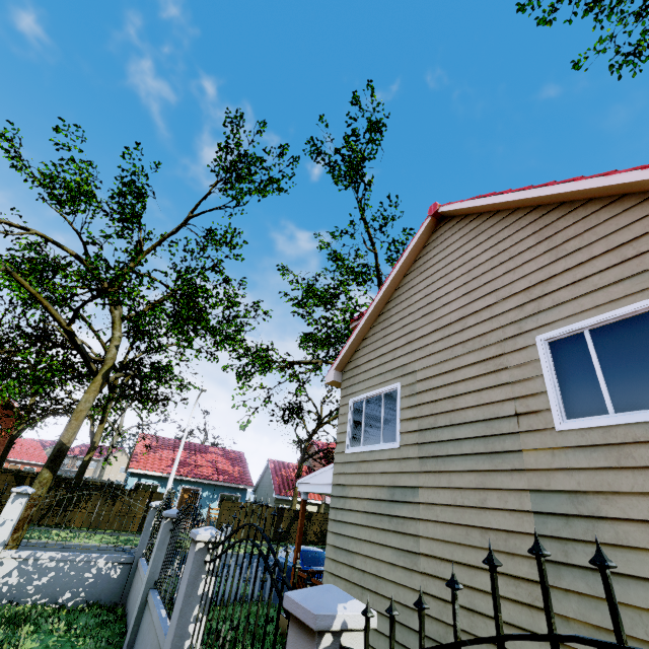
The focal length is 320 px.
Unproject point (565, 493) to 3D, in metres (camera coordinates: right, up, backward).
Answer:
(2.95, -2.07, -3.98)

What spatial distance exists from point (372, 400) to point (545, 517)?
170 inches

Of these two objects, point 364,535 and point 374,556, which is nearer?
point 374,556

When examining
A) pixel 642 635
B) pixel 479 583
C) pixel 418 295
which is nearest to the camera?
pixel 642 635

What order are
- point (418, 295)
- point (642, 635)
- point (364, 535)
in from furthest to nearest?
point (418, 295) → point (364, 535) → point (642, 635)

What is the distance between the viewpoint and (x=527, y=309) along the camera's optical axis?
17.1ft

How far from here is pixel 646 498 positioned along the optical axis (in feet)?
11.0

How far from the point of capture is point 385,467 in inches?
267

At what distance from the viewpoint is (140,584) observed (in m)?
7.60

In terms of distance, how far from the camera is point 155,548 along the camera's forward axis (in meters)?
6.83

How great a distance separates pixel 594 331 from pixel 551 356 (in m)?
0.62

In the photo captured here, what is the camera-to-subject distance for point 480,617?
14.2 ft

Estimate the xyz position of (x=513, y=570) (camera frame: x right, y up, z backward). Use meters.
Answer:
(2.42, -3.15, -4.16)

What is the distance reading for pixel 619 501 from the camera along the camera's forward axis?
3.53 metres

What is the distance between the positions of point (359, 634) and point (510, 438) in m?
3.82

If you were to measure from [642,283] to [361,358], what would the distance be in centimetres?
598

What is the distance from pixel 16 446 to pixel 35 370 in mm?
59617

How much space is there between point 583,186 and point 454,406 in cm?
395

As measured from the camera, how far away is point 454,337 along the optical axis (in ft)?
20.9

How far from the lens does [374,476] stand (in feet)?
22.9

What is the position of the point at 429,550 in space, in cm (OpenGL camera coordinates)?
(171, -367, -527)

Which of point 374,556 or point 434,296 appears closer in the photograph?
point 374,556

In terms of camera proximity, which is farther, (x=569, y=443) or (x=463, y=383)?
(x=463, y=383)
